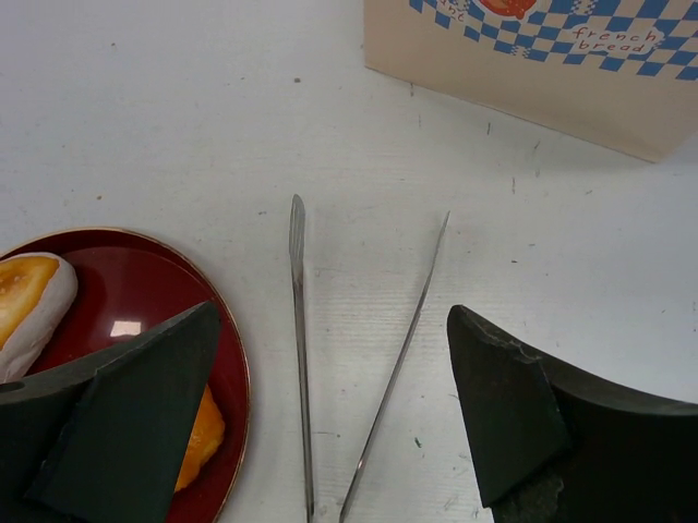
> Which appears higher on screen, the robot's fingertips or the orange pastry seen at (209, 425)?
the robot's fingertips
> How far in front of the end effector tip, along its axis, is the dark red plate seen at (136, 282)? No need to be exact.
about 15 cm
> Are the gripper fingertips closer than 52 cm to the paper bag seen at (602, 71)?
yes
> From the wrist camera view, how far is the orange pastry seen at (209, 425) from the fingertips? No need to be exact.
about 22 cm
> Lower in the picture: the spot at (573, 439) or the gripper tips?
the spot at (573, 439)
